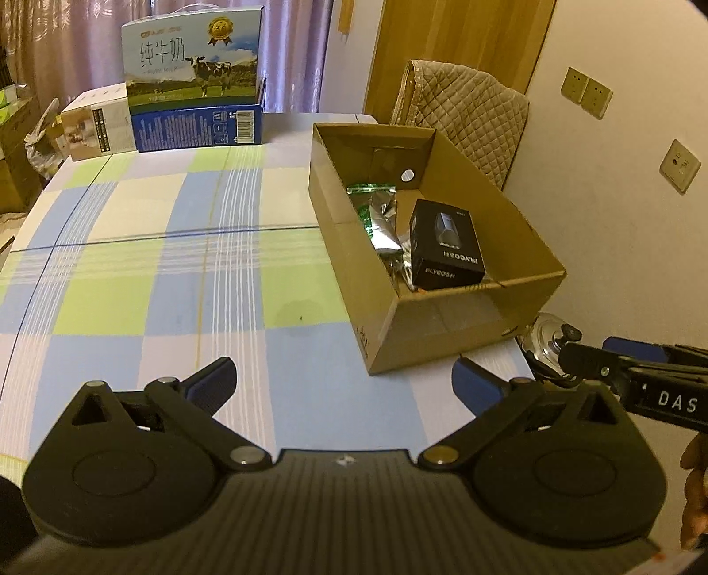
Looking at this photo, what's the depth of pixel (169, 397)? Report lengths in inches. Somewhere near 3.1in.
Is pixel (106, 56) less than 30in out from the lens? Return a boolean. False
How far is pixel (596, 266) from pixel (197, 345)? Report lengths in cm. Best guess: 86.0cm.
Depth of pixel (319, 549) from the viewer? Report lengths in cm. Depth: 3.7cm.
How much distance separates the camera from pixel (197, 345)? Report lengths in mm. 331mm or so.
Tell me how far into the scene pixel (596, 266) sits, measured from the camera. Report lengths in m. I'd estimate 0.652m.
